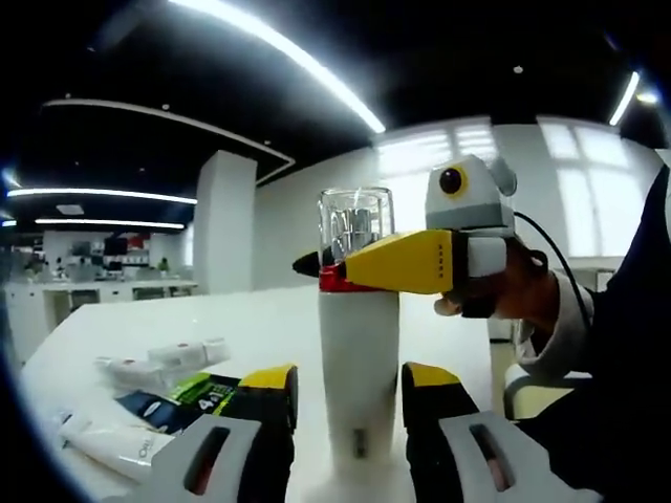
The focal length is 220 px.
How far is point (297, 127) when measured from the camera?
2.548 metres

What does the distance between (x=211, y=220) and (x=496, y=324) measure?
353.7 cm

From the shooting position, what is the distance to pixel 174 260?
3.969 meters

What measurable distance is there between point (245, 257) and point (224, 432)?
10.138 ft

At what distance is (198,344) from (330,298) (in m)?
0.264

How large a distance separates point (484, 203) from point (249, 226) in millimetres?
3146

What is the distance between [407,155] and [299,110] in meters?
1.472

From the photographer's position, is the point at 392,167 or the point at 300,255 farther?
the point at 300,255

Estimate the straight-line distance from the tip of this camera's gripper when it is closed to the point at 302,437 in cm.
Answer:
9.0

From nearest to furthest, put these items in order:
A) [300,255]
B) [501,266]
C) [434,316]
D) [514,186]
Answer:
[501,266]
[514,186]
[434,316]
[300,255]

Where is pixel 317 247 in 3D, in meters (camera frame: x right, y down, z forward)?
(-0.414, -0.244, 3.175)

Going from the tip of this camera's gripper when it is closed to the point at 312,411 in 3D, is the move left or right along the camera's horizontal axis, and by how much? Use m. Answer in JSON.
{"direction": "left", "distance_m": 0.028}

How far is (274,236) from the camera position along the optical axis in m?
3.690

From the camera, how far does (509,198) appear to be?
0.503 feet

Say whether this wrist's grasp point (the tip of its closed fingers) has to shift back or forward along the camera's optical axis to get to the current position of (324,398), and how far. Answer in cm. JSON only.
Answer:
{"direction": "forward", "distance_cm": 6.9}

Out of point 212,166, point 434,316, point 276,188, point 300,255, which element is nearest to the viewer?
point 434,316

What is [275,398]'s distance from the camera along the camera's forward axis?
0.076m

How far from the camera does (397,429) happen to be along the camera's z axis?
0.139 m

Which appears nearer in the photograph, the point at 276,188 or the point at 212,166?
the point at 212,166

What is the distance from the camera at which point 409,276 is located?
8.5 centimetres

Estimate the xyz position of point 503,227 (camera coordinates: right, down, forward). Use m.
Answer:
(0.118, -0.028, 0.135)

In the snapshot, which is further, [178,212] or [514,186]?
[178,212]

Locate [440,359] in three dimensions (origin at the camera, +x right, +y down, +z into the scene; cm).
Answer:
(13.0, 13.0, 26.5)

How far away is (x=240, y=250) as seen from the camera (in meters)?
2.769

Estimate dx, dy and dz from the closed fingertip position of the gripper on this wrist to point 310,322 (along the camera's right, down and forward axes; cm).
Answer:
(-8.2, 8.8, 39.4)

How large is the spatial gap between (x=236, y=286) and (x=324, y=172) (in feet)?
6.825

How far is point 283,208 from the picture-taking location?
3.590m
